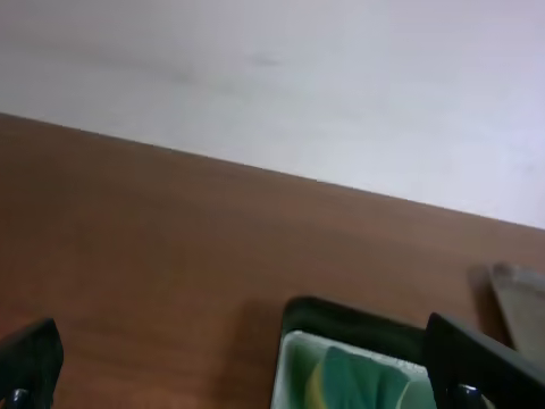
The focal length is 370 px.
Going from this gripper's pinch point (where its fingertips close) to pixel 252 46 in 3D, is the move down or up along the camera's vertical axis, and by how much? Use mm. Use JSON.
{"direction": "up", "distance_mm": 269}

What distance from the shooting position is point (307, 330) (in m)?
0.321

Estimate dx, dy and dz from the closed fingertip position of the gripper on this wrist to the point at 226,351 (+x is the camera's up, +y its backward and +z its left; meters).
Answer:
(-0.084, -0.199, 0.029)

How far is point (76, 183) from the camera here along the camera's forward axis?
0.459 m

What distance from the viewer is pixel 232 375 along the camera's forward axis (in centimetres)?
27.7

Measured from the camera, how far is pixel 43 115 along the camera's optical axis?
60.5 cm

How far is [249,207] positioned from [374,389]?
0.944ft

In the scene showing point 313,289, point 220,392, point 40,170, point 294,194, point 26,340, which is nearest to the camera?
point 26,340

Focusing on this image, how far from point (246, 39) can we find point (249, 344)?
0.431m

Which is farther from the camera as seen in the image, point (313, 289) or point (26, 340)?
point (313, 289)

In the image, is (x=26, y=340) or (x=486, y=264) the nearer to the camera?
(x=26, y=340)

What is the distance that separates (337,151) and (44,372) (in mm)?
570

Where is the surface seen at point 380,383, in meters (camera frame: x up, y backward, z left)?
(-0.135, -0.282, -0.081)

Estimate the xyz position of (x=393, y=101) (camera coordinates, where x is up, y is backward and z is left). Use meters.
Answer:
(0.157, -0.575, -0.183)

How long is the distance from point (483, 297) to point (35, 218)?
515mm

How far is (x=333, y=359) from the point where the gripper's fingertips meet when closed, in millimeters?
228

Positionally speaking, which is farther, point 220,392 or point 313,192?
point 313,192

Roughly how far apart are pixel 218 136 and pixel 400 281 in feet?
1.171

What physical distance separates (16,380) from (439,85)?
61.2cm

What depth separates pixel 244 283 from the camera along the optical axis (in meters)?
0.371

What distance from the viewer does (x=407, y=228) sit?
55.9 cm

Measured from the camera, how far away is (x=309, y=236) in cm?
47.9

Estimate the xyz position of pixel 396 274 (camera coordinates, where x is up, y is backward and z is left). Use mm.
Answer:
(-83, -449, -147)

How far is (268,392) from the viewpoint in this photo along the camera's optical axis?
27.3 centimetres

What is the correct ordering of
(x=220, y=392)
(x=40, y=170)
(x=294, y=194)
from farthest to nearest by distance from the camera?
(x=294, y=194) > (x=40, y=170) > (x=220, y=392)

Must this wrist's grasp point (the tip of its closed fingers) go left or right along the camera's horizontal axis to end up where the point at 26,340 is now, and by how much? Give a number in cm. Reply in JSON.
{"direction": "left", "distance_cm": 4.6}

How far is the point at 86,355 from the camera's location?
260mm
